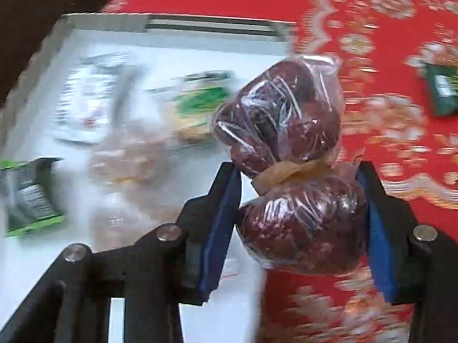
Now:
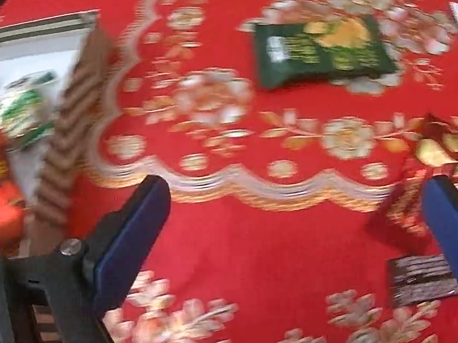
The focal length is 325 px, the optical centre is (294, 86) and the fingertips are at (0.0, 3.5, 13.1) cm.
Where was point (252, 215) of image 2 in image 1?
[437, 212]
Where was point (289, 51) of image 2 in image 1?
[453, 89]
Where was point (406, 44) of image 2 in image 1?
out of view
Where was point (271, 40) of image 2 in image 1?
[438, 78]
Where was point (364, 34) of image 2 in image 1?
out of view
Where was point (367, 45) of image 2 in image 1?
out of view
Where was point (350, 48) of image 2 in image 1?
out of view
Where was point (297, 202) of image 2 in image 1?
out of view
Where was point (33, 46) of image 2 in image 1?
[205, 41]
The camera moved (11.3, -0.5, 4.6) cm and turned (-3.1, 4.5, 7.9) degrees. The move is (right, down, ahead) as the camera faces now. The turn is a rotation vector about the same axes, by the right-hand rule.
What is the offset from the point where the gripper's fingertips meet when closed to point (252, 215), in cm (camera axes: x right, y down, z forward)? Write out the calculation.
In image 1: (437, 212)
Lens distortion: too large to triangulate
Depth: about 15.8 cm
Right of the camera: about -2.2 cm
Down from the camera: about 6.7 cm
Offset = (right, down, depth) - fingertips = (-2.2, 6.7, 15.8) - (0.0, 3.5, 13.1) = (-2.2, 3.2, 2.7) cm
Between the fingers? no
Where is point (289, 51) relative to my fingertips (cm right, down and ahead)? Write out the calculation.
In image 1: (453, 89)
Lens distortion: too large to triangulate
Depth: about 21.0 cm
Right of the camera = (x - centre x) * depth / focal length = (289 - 294) * 21.0 / 325 = -0.3 cm
Down from the camera = (y - centre y) * depth / focal length = (51 - 86) * 21.0 / 325 = -2.3 cm
Offset = (right, down, depth) - fingertips = (-0.3, -2.3, 21.0) - (0.0, 3.5, 13.1) = (-0.3, -5.8, 7.9) cm
Between the fingers? no
